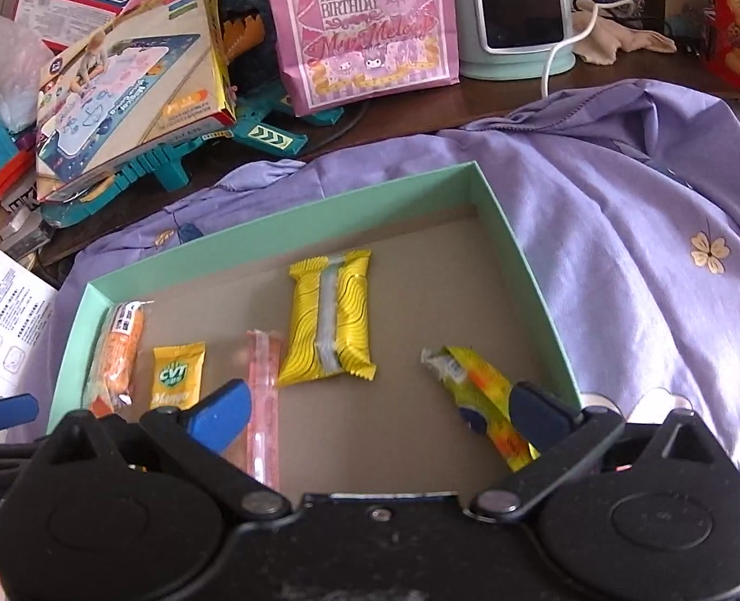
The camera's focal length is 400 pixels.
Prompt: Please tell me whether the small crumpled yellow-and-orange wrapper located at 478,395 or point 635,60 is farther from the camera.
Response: Point 635,60

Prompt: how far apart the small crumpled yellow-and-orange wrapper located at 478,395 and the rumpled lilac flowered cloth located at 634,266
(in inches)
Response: 6.6 inches

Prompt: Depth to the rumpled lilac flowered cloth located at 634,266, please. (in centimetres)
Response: 25.7 centimetres

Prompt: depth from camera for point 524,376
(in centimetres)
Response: 23.9 centimetres

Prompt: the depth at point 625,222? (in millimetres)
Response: 277 millimetres

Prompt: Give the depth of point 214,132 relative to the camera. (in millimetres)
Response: 427 millimetres

